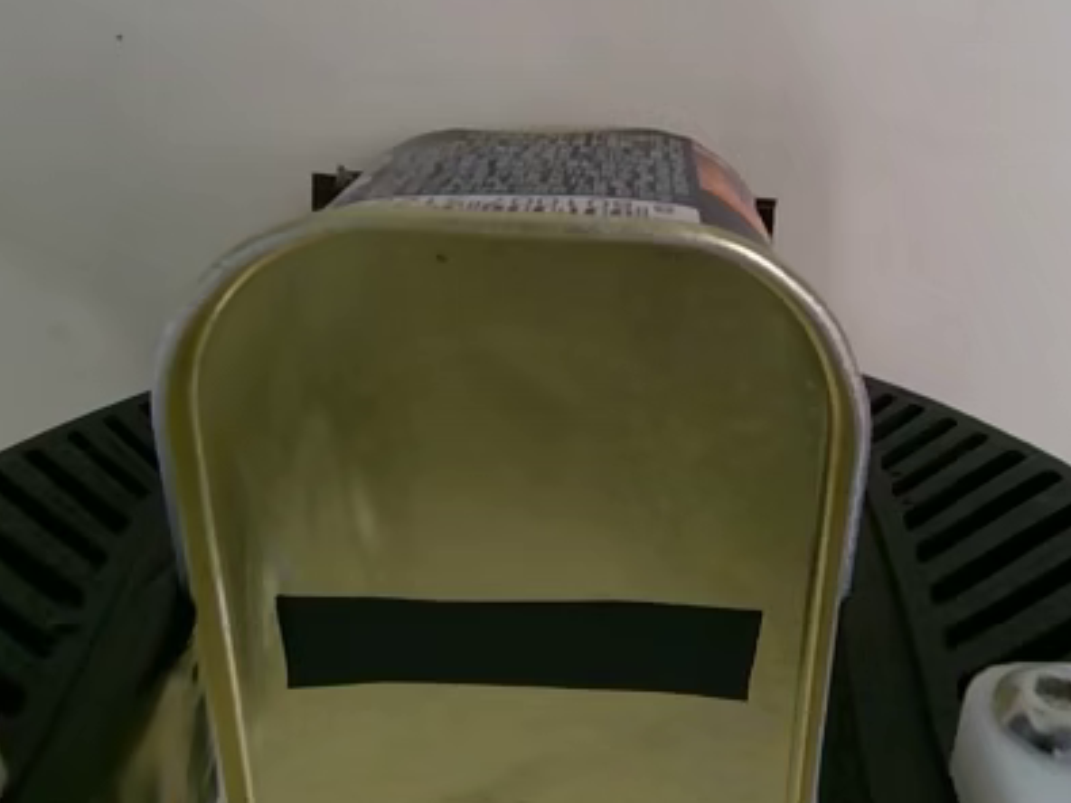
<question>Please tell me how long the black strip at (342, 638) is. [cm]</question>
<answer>About 4.2 cm</answer>
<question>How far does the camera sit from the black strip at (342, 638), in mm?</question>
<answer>About 95 mm</answer>
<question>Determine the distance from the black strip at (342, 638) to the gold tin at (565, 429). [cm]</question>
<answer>About 2.8 cm</answer>
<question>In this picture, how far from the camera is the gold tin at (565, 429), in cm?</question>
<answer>About 9.0 cm</answer>
